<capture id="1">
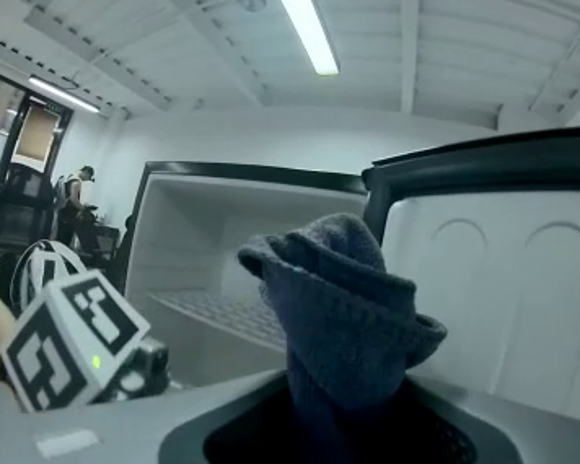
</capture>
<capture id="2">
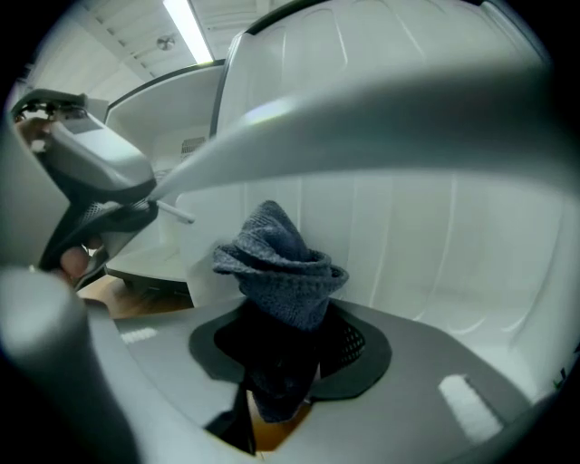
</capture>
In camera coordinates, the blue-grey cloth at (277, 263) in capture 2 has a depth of 6.6 cm.
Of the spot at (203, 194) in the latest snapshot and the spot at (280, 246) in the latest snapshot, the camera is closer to the spot at (280, 246) in the latest snapshot.
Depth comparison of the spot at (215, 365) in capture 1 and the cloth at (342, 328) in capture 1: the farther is the spot at (215, 365) in capture 1.
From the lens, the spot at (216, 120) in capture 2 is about 12.4 cm away.
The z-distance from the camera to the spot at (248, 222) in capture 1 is 55.7 cm.
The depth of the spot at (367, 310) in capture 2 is 7.0 cm.
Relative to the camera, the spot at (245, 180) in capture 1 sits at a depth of 31.7 cm.
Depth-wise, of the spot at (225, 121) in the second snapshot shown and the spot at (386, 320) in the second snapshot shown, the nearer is the spot at (386, 320) in the second snapshot shown.
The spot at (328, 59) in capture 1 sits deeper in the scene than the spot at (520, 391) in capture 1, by 152.4 cm.
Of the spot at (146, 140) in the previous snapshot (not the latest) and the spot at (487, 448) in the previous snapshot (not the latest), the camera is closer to the spot at (487, 448) in the previous snapshot (not the latest).
